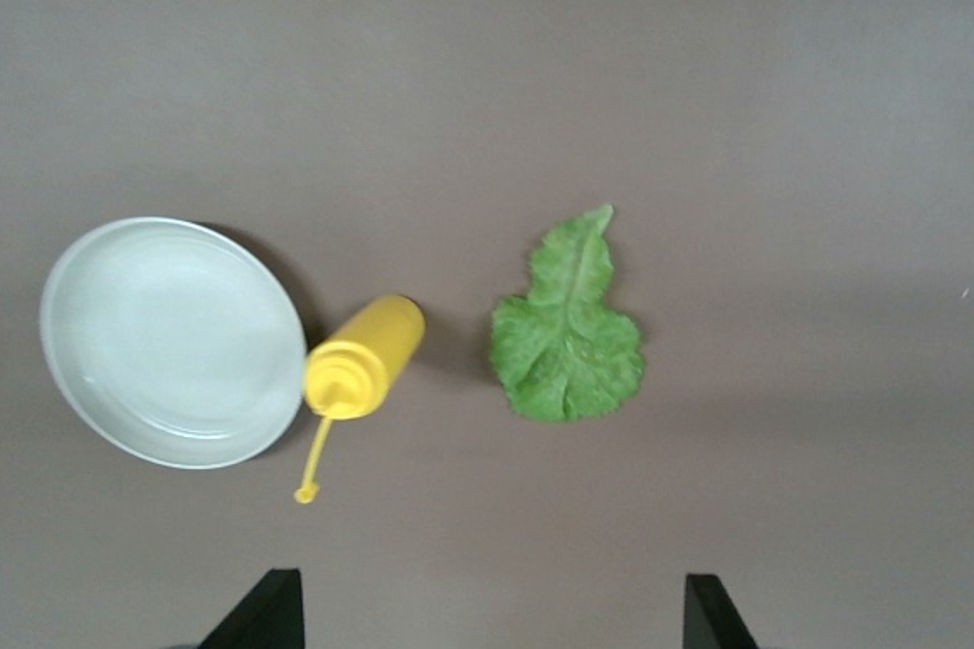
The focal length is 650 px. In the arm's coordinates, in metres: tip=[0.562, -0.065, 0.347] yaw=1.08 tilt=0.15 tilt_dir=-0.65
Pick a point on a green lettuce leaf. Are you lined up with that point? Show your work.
Green lettuce leaf: at (566, 357)
Where the gripper would land: (533, 318)
Offset right in the picture ≈ 0.024 m
Offset up in the picture ≈ -0.032 m
Picture right, in the arm's axes = (cos(yaw), sin(yaw)) = (cos(1.08), sin(1.08)) = (0.471, 0.882)
Picture up, in the arm's axes = (-sin(yaw), cos(yaw)) = (-0.882, 0.471)
Move = offset right · picture right + offset up · picture up = 0.024 · (0.471, 0.882) + (-0.032) · (-0.882, 0.471) = (0.040, 0.006) m
Goal = tip + move = (0.562, -0.065) + (0.040, 0.006) = (0.602, -0.059) m
Distance to move = √(0.040² + 0.006²) = 0.040 m
Lined up (within 0.02 m)? 0.040 ≥ 0.02, so no
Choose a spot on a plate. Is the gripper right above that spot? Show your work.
Plate: at (174, 340)
Where the gripper would land: (533, 318)
Offset right in the picture ≈ -0.283 m
Offset up in the picture ≈ -0.020 m
Picture right, in the arm's axes = (cos(yaw), sin(yaw)) = (cos(1.08), sin(1.08)) = (0.471, 0.882)
Picture up, in the arm's axes = (-sin(yaw), cos(yaw)) = (-0.882, 0.471)
Move = offset right · picture right + offset up · picture up = -0.283 · (0.471, 0.882) + (-0.020) · (-0.882, 0.471) = (-0.116, -0.259) m
Goal = tip + move = (0.562, -0.065) + (-0.116, -0.259) = (0.446, -0.324) m
Distance to move = √((-0.116)² + (-0.259)²) = 0.284 m
Lined up (within 0.02 m)? 0.284 ≥ 0.02, so no
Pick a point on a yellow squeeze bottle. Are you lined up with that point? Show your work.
Yellow squeeze bottle: at (354, 367)
Where the gripper would land: (533, 318)
Offset right in the picture ≈ -0.096 m
Offset up in the picture ≈ 0.000 m
Picture right, in the arm's axes = (cos(yaw), sin(yaw)) = (cos(1.08), sin(1.08)) = (0.471, 0.882)
Picture up, in the arm's axes = (-sin(yaw), cos(yaw)) = (-0.882, 0.471)
Move = offset right · picture right + offset up · picture up = -0.096 · (0.471, 0.882) + 0.000 · (-0.882, 0.471) = (-0.045, -0.085) m
Goal = tip + move = (0.562, -0.065) + (-0.045, -0.085) = (0.517, -0.150) m
Distance to move = √((-0.045)² + (-0.085)²) = 0.096 m
Lined up (within 0.02 m)? 0.096 ≥ 0.02, so no
